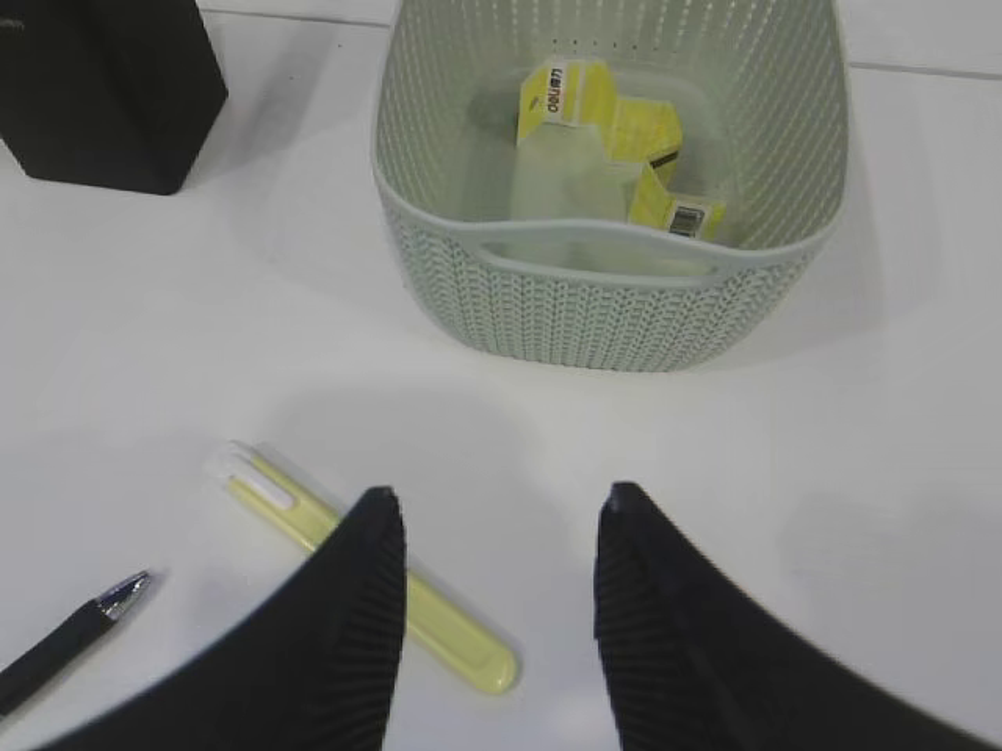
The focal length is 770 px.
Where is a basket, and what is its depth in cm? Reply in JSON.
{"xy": [763, 58], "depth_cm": 34.6}
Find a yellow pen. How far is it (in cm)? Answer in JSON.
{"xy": [443, 629], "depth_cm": 24.7}
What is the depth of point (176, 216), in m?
0.35
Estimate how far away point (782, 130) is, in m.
0.31
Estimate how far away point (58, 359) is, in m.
0.31
